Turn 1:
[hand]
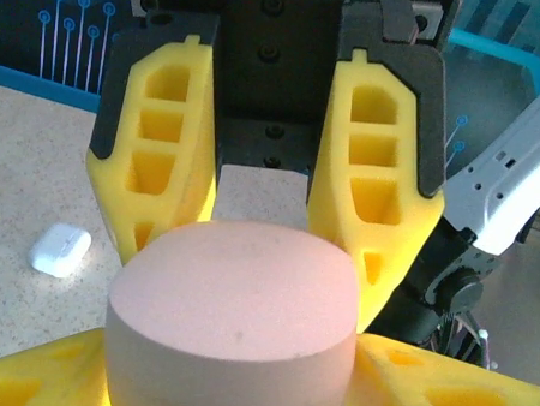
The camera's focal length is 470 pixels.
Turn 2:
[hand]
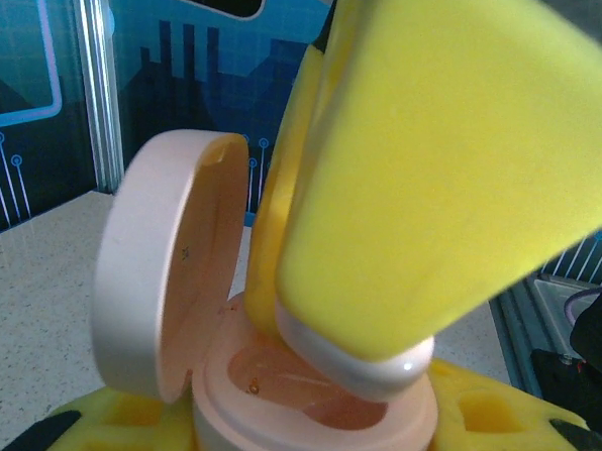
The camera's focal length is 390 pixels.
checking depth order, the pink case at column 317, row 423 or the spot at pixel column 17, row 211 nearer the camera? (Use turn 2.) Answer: the pink case at column 317, row 423
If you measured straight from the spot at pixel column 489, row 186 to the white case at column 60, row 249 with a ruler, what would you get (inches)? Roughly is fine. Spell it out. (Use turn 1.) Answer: fifteen inches
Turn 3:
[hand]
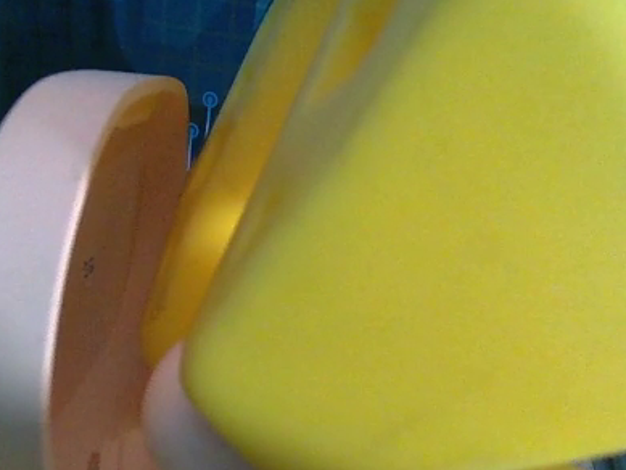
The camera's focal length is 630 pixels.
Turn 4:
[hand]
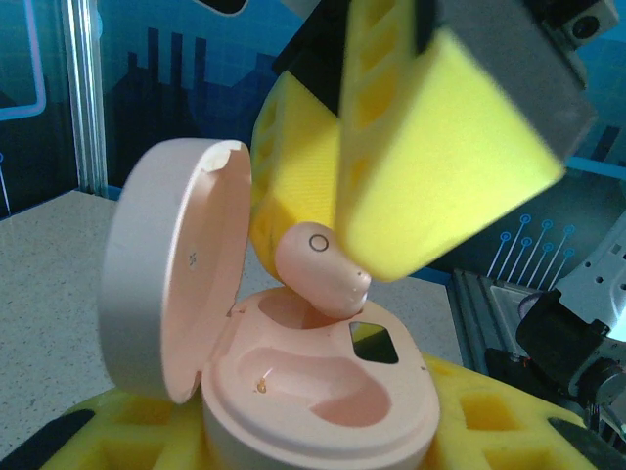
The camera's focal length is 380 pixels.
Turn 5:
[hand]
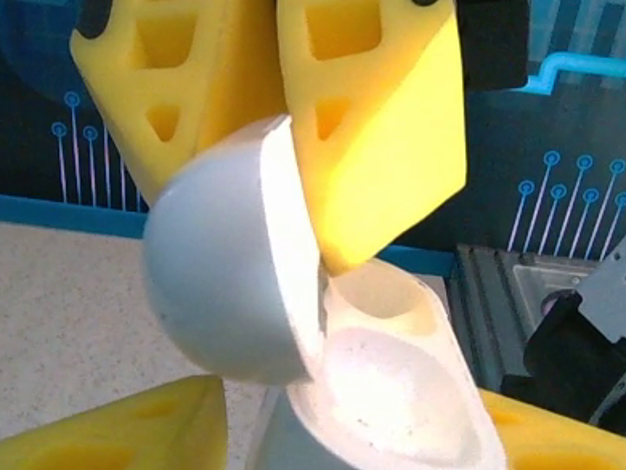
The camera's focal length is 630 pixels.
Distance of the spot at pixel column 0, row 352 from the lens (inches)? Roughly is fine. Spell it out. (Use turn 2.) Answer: fifteen inches
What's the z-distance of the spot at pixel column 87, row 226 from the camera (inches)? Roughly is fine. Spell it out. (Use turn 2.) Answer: twenty-four inches
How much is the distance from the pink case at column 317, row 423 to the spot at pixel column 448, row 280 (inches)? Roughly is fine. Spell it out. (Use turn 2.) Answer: one inch
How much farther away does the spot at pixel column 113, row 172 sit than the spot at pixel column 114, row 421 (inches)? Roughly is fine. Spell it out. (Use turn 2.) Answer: twenty-eight inches
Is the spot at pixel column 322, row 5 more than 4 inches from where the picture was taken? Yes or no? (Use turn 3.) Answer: no
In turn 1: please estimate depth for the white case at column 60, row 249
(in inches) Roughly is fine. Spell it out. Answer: sixteen inches
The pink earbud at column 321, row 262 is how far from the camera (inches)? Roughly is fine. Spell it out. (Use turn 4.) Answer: three inches
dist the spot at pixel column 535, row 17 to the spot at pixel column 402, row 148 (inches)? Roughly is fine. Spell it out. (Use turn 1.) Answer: twenty-five inches
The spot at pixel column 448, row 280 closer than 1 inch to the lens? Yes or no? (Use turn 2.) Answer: no
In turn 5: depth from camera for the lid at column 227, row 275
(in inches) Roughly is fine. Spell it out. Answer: two inches
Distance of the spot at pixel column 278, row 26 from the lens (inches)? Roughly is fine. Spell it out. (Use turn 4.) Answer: twenty-three inches
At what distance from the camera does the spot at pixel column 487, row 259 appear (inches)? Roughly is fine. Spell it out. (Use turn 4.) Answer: twenty-seven inches
